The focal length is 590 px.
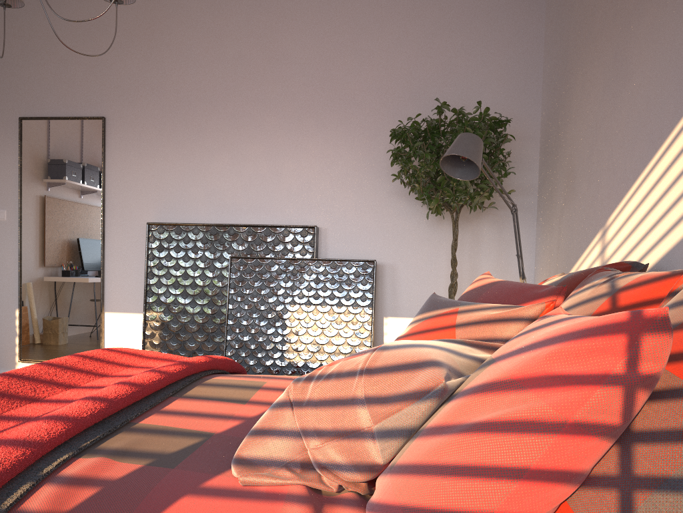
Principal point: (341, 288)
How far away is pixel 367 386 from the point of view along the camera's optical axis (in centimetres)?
122

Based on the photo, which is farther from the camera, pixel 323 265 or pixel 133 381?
pixel 323 265

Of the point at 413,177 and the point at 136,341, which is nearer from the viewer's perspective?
the point at 413,177

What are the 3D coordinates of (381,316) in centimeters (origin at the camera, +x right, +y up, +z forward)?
(28, -19, 417)

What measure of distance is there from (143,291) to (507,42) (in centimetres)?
311

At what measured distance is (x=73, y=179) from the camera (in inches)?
174

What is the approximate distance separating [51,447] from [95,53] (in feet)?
12.7

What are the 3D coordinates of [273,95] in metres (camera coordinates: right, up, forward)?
(-0.49, 1.38, 4.20)

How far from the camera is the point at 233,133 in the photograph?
425cm

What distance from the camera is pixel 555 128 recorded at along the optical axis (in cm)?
350

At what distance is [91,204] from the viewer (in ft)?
14.5

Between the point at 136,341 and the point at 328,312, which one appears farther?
the point at 136,341

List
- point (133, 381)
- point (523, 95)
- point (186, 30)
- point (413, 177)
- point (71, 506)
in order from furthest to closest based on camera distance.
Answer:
point (186, 30), point (523, 95), point (413, 177), point (133, 381), point (71, 506)

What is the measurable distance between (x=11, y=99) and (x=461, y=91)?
132 inches

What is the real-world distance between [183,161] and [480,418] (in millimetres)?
3826

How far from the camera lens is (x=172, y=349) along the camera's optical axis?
13.9 feet

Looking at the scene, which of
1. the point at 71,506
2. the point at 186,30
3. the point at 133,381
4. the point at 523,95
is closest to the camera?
the point at 71,506

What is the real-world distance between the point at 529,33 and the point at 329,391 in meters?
3.53

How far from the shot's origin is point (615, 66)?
2440mm

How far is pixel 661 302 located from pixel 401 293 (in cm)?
287

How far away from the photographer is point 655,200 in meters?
1.97

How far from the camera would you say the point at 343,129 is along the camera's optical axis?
4.15m

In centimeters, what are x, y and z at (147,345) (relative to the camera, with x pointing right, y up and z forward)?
(-140, -40, 427)
